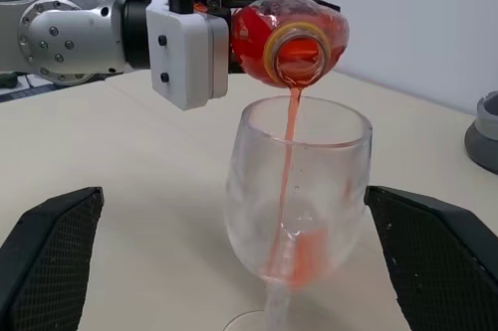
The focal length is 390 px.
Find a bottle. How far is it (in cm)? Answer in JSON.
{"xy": [290, 40], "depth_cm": 18.7}
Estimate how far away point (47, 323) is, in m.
0.066
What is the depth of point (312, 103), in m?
0.189
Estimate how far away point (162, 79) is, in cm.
22.2
